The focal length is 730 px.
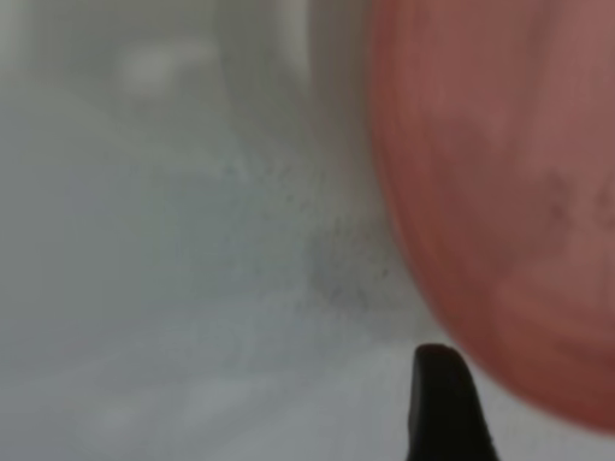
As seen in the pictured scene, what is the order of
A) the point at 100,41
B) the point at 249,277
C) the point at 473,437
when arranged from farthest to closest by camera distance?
the point at 249,277 > the point at 100,41 > the point at 473,437

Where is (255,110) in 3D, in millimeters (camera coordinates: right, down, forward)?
(-11, -26, 156)

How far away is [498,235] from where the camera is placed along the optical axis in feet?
0.58

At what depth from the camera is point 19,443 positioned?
16.8cm

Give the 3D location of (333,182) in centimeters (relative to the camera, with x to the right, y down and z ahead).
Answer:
(0.6, -1.1, 16.6)

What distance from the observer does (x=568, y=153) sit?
178mm

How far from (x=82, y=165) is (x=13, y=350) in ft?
0.14

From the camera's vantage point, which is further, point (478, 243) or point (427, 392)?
point (478, 243)

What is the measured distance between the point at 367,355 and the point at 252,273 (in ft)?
0.13

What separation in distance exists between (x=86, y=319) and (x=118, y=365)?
14 mm

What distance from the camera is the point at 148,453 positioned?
0.584 feet

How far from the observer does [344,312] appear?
17.9 cm

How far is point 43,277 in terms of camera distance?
15.7 cm

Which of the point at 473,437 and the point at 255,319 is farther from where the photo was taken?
the point at 255,319

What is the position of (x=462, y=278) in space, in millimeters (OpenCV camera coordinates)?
(38, 12, 179)

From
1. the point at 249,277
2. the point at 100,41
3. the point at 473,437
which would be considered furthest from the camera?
the point at 249,277

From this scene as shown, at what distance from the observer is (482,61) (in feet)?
0.53

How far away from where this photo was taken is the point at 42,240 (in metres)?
0.15

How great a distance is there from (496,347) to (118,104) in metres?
0.11

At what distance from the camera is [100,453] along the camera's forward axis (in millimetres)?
174

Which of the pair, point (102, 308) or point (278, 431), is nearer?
point (102, 308)
